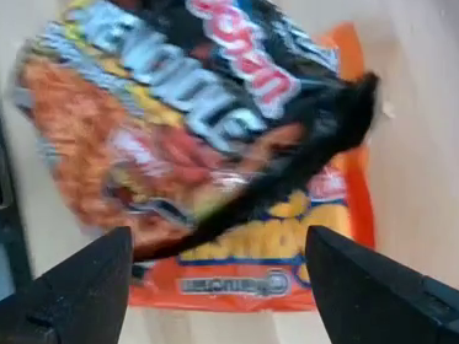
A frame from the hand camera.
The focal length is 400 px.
**Question:** If the arm must grab whichever item is horizontally nearer the right edge of the image, which does it take, the orange packet at (293, 267) or the black Fire Noodle packet at (167, 96)?
[A] the orange packet
[B] the black Fire Noodle packet
**Answer:** A

**Question:** Sweeping a ruler's edge top-to-bottom across the picture, which object does it meet first, the orange packet at (293, 267) or the black Fire Noodle packet at (167, 96)?
[A] the black Fire Noodle packet
[B] the orange packet
**Answer:** A

**Question:** If a vertical crop line were drawn between the orange packet at (293, 267) and the black Fire Noodle packet at (167, 96), which side, left or right, should you keep to retain the orange packet at (293, 267)?
[A] left
[B] right
**Answer:** B

**Question:** If a banner gradually covered the image from the top down, which of the orange packet at (293, 267) or the black Fire Noodle packet at (167, 96) would be hidden first?
[A] the orange packet
[B] the black Fire Noodle packet
**Answer:** B

